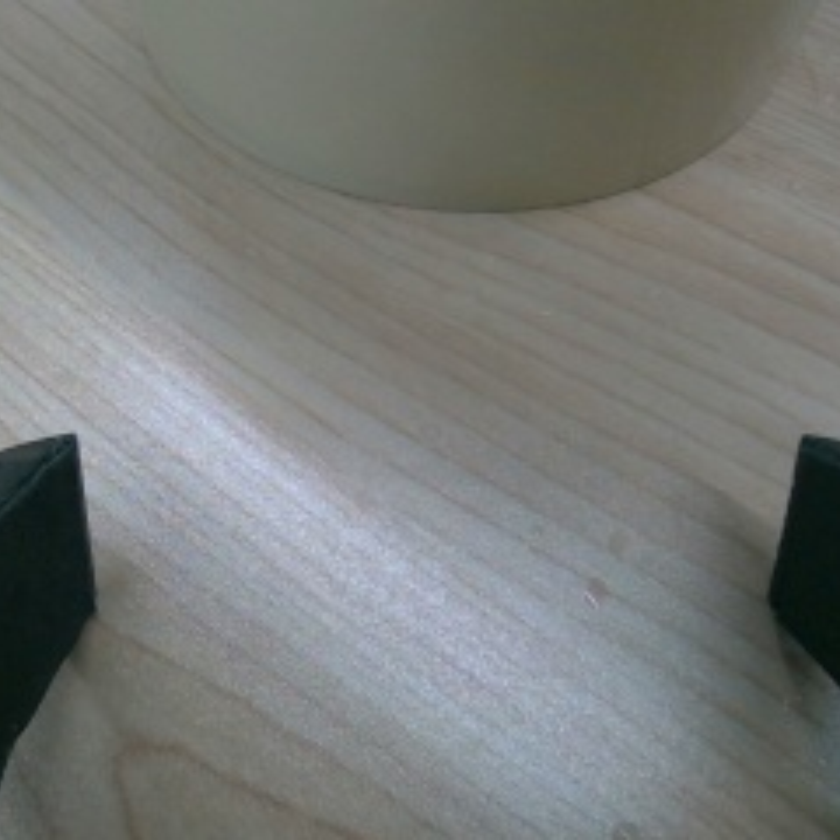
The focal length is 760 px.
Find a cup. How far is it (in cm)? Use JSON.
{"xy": [432, 103], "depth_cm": 11.0}
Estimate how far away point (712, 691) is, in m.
0.094
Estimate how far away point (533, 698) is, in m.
0.094
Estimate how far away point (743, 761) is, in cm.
9.0
